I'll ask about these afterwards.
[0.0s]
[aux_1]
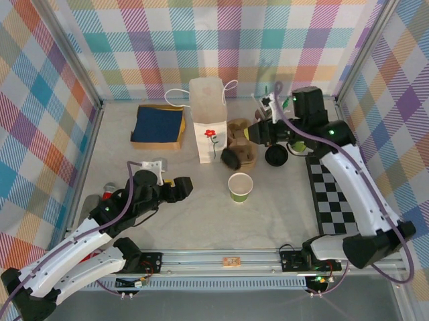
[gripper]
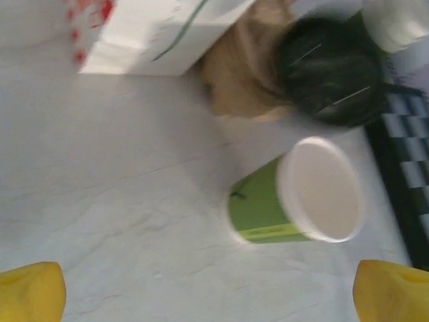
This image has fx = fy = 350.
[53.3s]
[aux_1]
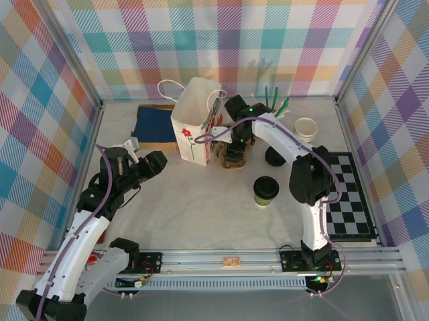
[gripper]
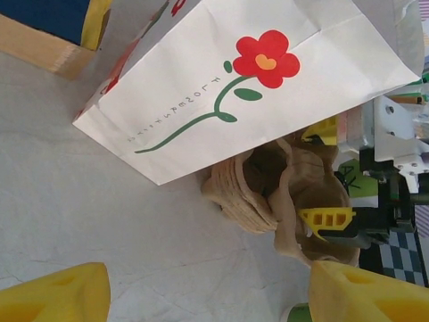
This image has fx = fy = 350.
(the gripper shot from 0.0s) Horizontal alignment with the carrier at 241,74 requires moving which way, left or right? right
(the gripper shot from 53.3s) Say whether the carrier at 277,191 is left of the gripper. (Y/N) N
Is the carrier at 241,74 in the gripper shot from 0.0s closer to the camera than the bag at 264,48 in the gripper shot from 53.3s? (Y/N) N
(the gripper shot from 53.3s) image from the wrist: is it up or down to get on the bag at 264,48 up
